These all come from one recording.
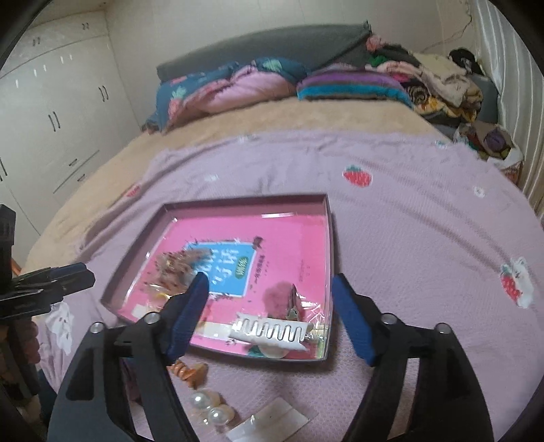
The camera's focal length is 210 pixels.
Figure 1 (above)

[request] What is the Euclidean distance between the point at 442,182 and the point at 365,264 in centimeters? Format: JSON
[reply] {"result_cm": 27.0}
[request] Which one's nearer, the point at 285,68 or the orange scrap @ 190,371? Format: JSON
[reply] {"result": "orange scrap @ 190,371"}
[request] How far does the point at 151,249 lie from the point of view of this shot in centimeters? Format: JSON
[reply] {"result_cm": 32.9}
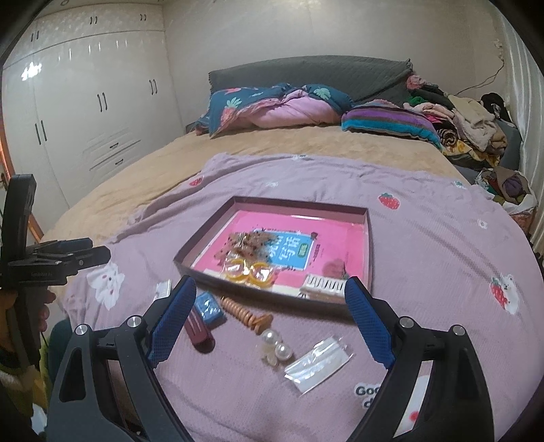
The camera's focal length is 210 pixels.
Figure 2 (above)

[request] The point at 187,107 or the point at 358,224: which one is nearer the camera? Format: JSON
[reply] {"result": "point at 358,224"}
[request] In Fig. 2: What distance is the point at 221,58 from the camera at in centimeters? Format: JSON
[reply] {"result_cm": 189.5}
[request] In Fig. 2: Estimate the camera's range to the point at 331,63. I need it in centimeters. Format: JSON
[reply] {"result_cm": 150.9}
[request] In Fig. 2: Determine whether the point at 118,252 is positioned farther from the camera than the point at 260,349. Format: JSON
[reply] {"result": true}
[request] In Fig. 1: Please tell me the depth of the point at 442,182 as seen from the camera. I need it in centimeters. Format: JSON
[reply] {"result_cm": 30.4}
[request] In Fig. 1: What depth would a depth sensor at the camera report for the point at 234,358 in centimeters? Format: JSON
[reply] {"result_cm": 18.2}
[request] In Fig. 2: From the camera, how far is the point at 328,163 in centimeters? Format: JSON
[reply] {"result_cm": 65.5}
